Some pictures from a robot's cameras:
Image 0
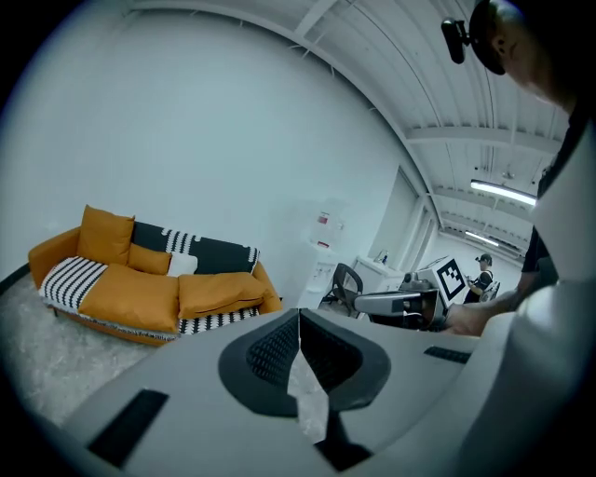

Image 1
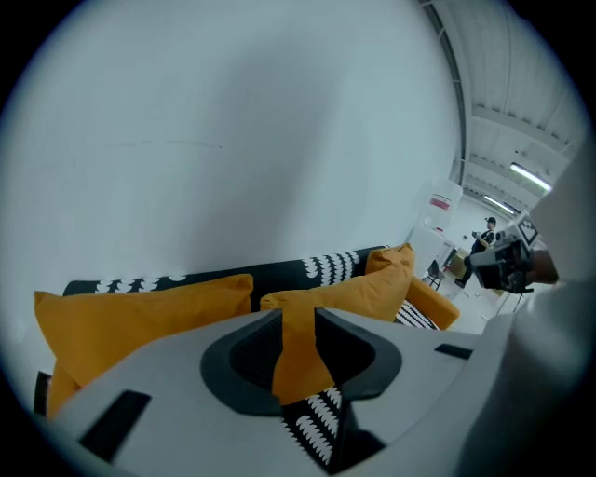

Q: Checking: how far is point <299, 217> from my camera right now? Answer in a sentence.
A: From the lens, point <299, 217> is about 0.40 m away.
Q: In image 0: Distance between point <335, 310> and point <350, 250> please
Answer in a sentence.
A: From point <335, 310> to point <350, 250> it is 0.89 m.
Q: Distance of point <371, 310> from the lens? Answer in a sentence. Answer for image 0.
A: Along the camera's viewing axis, point <371, 310> is 0.19 m out.
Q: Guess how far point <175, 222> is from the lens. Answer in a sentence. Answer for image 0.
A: Along the camera's viewing axis, point <175, 222> is 0.90 m out.
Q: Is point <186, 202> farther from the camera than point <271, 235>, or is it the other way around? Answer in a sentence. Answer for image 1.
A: In terms of distance to the camera, between point <186, 202> and point <271, 235> the larger belongs to point <271, 235>.
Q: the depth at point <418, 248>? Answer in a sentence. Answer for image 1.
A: The distance from the camera to point <418, 248> comes out to 1.06 m.
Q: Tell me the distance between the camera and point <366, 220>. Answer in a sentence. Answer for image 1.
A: Measured from the camera, point <366, 220> is 0.60 m away.
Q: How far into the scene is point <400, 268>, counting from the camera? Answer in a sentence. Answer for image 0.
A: Point <400, 268> sits 3.20 m from the camera.
